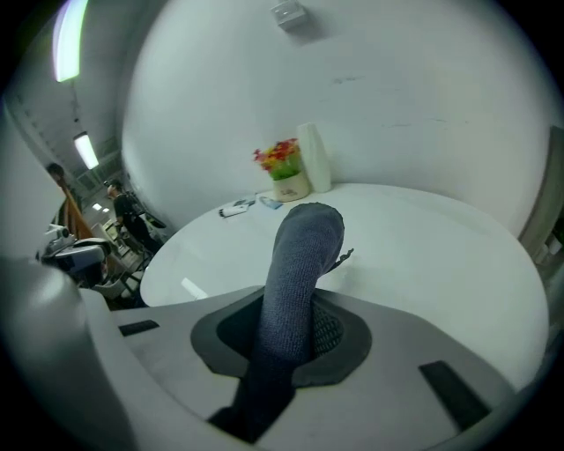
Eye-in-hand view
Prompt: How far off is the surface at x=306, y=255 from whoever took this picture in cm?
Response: 9.3 centimetres from the camera.

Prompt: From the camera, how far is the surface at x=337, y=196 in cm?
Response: Approximately 37.4 centimetres.

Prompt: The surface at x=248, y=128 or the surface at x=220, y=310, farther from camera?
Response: The surface at x=248, y=128 is more distant.

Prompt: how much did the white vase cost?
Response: i can't tell the price of the vase from a photo.

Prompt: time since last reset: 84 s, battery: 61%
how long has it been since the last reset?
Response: 84 seconds

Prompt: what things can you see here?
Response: there's a round white table with a pot of red and yellow flowers, a tall white vase, a few small items, a dark fabric-looking thing up close, and people in the background.

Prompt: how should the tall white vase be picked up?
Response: gently, gripping around its middle

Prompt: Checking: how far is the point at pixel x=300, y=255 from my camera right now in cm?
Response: Approximately 9.3 centimetres.

